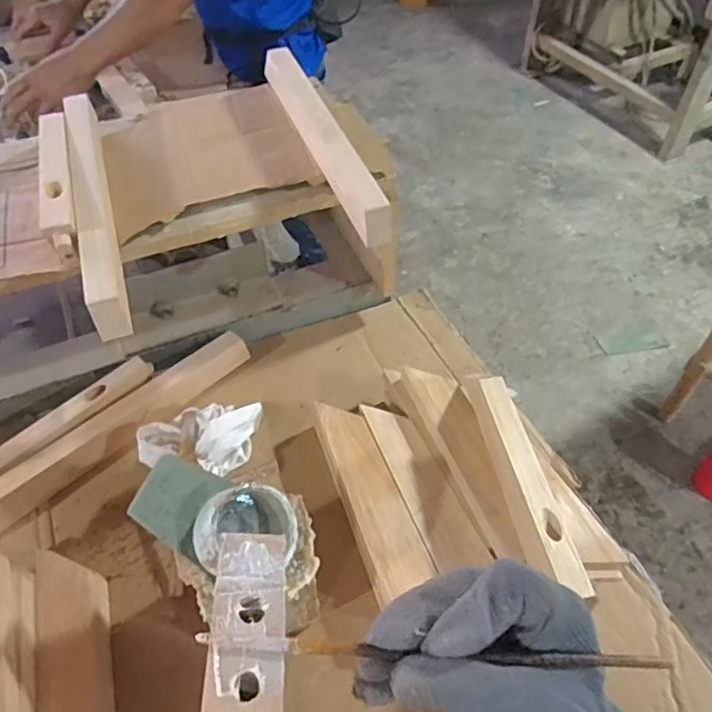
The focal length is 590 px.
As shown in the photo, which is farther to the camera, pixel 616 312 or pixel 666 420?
pixel 616 312

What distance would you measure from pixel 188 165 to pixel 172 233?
13.0 cm

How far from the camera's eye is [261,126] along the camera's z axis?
33.07 inches

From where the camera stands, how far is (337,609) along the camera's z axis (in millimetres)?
663

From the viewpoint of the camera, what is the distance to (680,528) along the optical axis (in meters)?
1.482

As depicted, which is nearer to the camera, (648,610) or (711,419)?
(648,610)

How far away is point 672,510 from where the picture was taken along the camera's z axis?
1.513m

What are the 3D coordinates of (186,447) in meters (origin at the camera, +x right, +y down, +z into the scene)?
(-0.208, 0.113, 0.725)

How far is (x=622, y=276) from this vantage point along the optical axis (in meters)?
2.187

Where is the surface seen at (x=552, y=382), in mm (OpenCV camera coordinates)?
(575, 79, 1723)

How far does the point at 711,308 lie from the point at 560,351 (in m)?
0.635

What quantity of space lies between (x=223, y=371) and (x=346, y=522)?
0.292 m

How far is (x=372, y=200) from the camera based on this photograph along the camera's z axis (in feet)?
2.076

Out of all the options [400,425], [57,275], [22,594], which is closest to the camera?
[22,594]

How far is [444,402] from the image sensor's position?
73.8 cm

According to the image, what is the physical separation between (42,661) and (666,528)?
4.660 ft

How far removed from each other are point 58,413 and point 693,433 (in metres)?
1.632

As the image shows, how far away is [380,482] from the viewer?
70.1 centimetres

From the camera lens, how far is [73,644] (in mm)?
591

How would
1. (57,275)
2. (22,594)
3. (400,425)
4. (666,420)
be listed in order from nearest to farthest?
(22,594) → (57,275) → (400,425) → (666,420)

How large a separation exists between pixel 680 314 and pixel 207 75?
170.4cm

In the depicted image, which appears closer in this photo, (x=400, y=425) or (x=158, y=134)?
(x=400, y=425)

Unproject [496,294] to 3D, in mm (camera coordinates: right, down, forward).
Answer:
(495, -216, 2067)
